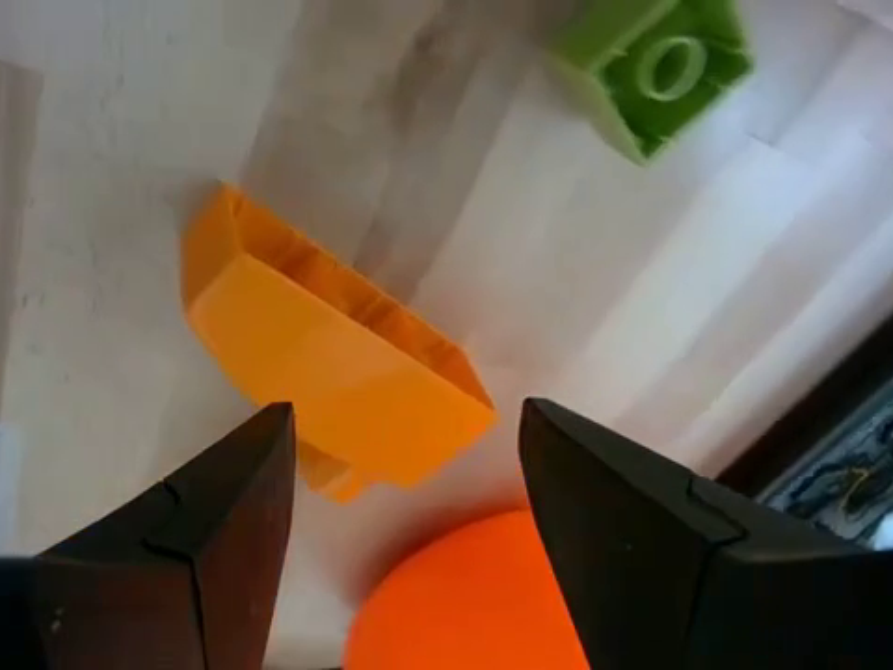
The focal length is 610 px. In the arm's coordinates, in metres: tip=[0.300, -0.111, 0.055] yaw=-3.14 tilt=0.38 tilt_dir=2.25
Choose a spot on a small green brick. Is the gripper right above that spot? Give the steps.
Small green brick: at (655, 67)
Where the gripper would land: (353, 275)
Gap right in the picture ~ 0.066 m
Gap up in the picture ~ 0.047 m
Picture right, in the arm's axes = (cos(yaw), sin(yaw)) = (cos(-3.14), sin(-3.14)) = (-1.000, -0.002)
Picture up, in the arm's axes = (-sin(yaw), cos(yaw)) = (0.002, -1.000)
Move = gap right * picture right + gap up * picture up = 0.066 * (-1.000, -0.002) + 0.047 * (0.002, -1.000) = (-0.066, -0.047) m
Target = tip + move = (0.300, -0.111) + (-0.066, -0.047) = (0.234, -0.158) m
Length of the move = sqrt((-0.066)**2 + (-0.047)**2) = 0.081 m
Lined up (within 0.02 m)? 0.081 >= 0.02, so no
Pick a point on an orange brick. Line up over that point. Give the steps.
Orange brick: at (328, 380)
Where the gripper would land: (353, 275)
Gap right in the picture ~ -0.010 m
Gap up in the picture ~ -0.018 m
Picture right, in the arm's axes = (cos(yaw), sin(yaw)) = (cos(-3.14), sin(-3.14)) = (-1.000, -0.002)
Picture up, in the arm's axes = (-sin(yaw), cos(yaw)) = (0.002, -1.000)
Move = gap right * picture right + gap up * picture up = -0.010 * (-1.000, -0.002) + (-0.018) * (0.002, -1.000) = (0.010, 0.018) m
Target = tip + move = (0.300, -0.111) + (0.010, 0.018) = (0.310, -0.093) m
Length of the move = sqrt(0.010**2 + 0.018**2) = 0.021 m
Lined up already (within 0.02 m)? 0.021 >= 0.02, so no
